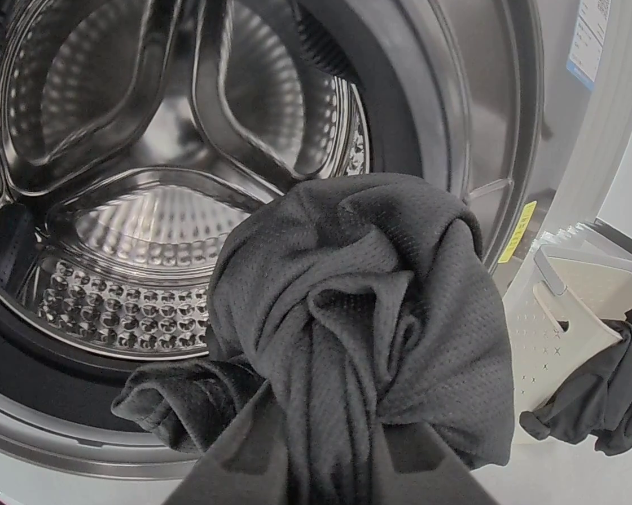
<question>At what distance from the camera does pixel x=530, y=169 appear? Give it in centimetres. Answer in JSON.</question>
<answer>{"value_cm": 16.1}</answer>
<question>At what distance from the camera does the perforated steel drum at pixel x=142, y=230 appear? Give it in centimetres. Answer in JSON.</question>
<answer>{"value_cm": 43.0}</answer>
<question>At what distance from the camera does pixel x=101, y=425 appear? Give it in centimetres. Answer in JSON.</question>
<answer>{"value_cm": 17.1}</answer>
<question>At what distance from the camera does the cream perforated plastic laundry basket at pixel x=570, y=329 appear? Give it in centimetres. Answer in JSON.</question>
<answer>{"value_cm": 36.2}</answer>
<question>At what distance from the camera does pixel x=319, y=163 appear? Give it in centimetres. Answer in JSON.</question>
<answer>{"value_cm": 45.1}</answer>
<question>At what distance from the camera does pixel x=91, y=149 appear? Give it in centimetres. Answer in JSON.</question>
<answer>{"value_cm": 29.9}</answer>
